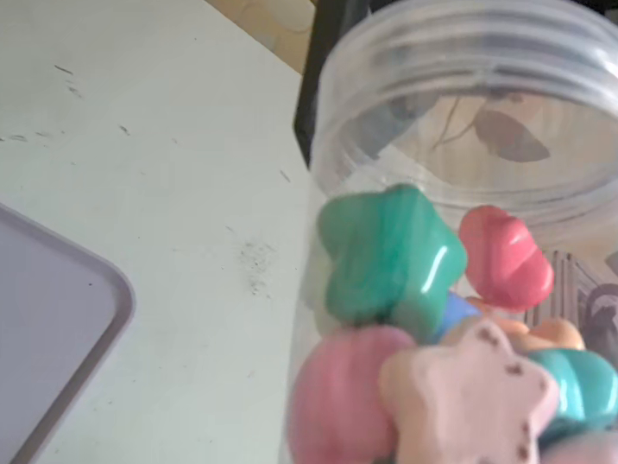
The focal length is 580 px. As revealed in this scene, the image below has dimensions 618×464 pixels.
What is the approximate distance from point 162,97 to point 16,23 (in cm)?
11.6

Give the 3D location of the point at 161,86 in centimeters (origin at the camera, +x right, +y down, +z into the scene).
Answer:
(-12.6, -12.6, 61.0)

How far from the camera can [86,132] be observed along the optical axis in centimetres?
53.3

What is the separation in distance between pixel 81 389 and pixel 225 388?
90 millimetres

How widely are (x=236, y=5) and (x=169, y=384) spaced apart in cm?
51.5

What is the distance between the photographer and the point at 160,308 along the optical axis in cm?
46.1

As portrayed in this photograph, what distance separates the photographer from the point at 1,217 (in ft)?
1.476

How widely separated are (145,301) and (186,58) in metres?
0.287

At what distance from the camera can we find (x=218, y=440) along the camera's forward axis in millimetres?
415

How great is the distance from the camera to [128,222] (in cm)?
49.6

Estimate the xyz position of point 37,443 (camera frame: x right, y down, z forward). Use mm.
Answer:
(-142, 111, 370)

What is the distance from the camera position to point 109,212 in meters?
0.494

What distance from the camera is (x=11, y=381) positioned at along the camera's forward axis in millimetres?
389

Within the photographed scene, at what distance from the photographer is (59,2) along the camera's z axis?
0.616 m
